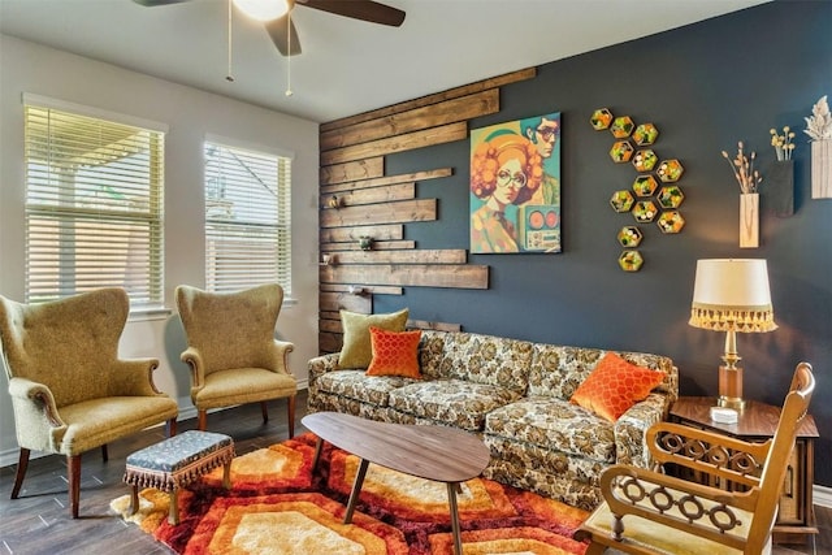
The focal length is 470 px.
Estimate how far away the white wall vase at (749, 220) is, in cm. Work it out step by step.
Edge pixels: (749, 193), (749, 248)
Real size ≈ 32.1 cm
Size in the image = 248 - 193 = 55 px
Depth = focal length × real size / size in the image = 470 × 32.1 / 55 = 274.3 cm
